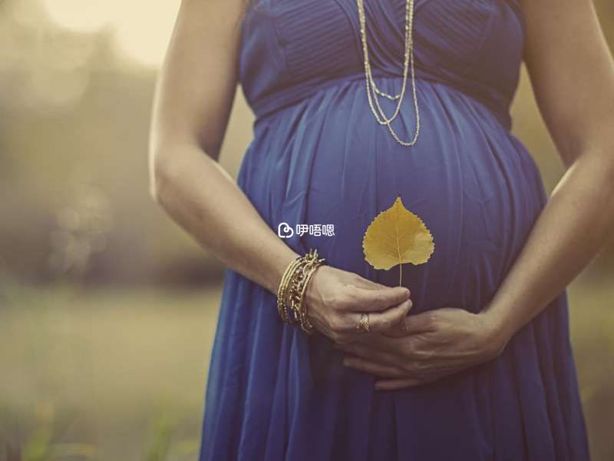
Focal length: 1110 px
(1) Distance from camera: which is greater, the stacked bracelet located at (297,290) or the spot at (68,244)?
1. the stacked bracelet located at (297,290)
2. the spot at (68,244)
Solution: 2
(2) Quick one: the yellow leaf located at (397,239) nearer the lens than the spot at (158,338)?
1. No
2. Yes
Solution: 2
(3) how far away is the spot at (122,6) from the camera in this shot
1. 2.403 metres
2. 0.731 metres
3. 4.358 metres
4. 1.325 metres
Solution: 4
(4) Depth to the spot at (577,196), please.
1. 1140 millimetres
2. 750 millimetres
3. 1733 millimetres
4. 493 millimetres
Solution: 1
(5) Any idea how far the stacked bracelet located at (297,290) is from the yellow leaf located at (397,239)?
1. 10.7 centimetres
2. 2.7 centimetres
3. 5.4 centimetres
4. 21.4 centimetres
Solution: 1
